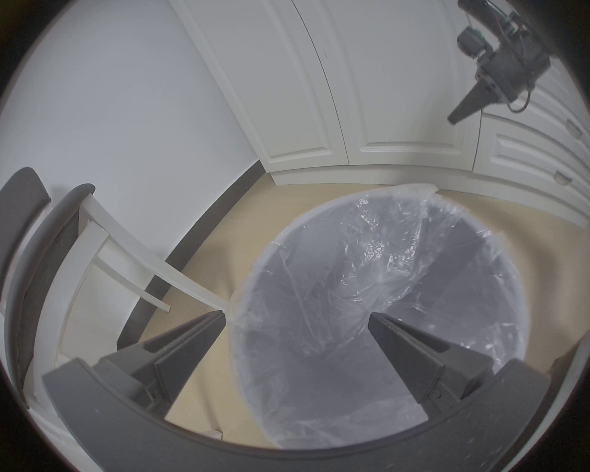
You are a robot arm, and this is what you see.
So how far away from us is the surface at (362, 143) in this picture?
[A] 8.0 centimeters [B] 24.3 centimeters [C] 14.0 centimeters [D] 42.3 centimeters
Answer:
[D]
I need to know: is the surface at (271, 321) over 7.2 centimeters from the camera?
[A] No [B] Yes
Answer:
[B]
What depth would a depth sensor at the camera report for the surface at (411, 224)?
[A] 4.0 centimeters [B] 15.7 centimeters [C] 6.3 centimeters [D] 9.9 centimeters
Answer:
[B]
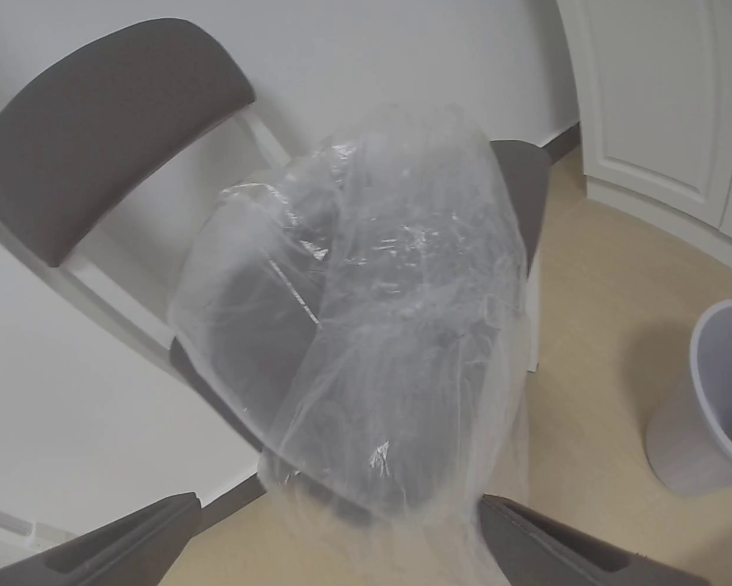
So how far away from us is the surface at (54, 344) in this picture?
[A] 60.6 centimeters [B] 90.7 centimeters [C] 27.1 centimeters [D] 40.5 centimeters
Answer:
[C]
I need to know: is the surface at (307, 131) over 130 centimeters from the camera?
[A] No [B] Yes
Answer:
[A]
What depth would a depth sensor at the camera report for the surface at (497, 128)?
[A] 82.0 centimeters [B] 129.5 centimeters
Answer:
[A]
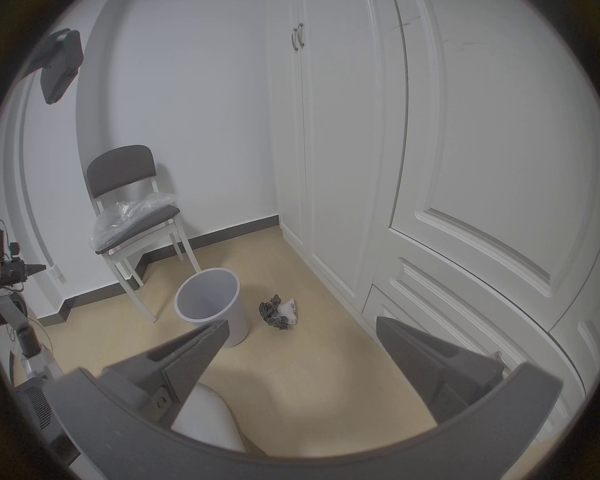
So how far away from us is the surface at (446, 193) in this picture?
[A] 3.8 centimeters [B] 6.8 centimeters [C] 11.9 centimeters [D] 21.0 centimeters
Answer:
[D]
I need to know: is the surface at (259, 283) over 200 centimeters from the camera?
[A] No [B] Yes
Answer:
[A]
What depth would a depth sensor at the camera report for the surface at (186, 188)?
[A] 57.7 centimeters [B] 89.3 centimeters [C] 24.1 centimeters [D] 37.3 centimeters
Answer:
[B]
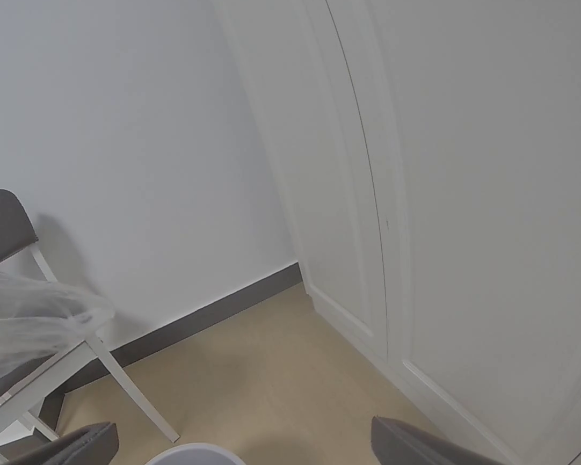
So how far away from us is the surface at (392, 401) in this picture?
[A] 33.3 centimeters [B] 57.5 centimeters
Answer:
[B]
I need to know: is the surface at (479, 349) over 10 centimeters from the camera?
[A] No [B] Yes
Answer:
[B]
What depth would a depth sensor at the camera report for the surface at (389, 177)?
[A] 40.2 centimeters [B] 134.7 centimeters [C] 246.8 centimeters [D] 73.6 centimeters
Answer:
[A]
